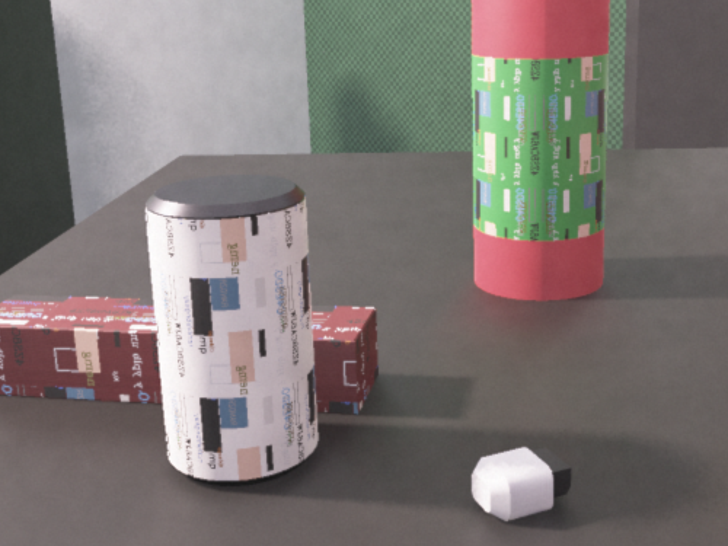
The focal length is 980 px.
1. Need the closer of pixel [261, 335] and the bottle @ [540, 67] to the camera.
pixel [261, 335]
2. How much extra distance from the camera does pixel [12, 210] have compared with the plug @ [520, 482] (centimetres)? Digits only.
171.1
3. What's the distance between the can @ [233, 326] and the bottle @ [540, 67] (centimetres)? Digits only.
28.6
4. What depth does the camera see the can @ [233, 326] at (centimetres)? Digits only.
39.8
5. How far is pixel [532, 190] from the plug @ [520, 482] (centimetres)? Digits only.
26.8
